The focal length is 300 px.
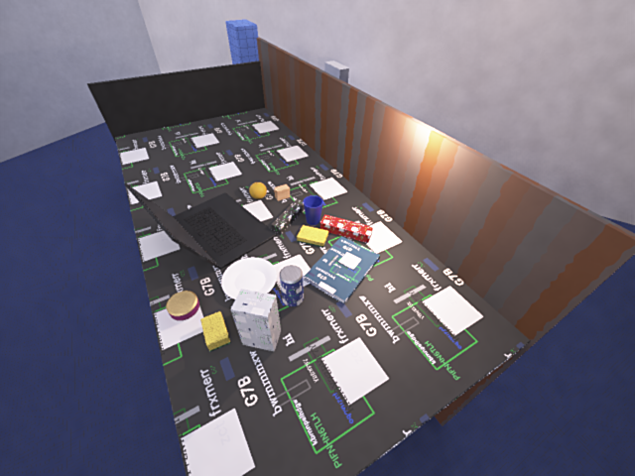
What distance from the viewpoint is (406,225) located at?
3.700 feet

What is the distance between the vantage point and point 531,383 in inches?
60.97

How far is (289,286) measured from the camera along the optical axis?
821mm

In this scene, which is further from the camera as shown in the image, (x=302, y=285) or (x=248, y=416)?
(x=302, y=285)

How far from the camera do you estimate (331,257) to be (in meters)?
1.017

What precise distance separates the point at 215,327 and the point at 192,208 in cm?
58.0

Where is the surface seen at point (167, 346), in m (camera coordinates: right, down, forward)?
(-0.403, 0.291, 0.803)

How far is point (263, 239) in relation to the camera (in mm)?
1082

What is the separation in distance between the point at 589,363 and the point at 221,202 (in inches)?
82.01

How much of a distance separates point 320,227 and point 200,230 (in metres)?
0.445

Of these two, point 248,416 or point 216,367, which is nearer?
point 248,416

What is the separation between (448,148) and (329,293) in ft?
1.783

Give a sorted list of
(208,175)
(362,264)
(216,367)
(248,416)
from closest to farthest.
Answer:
(248,416)
(216,367)
(362,264)
(208,175)

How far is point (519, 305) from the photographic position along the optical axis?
2.700 feet

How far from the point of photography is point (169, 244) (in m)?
1.074

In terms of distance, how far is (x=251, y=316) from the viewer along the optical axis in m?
0.691

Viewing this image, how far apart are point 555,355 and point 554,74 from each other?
75.45 inches

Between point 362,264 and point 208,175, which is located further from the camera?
point 208,175

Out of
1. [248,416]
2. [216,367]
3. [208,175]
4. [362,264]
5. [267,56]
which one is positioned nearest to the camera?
[248,416]

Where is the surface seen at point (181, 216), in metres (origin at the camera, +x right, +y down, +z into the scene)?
(-0.530, -0.083, 1.166)

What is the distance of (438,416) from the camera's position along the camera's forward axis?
140.5 centimetres

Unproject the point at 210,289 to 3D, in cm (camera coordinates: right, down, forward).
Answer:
(-33.4, 16.0, 93.9)

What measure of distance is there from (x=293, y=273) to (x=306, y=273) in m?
0.160
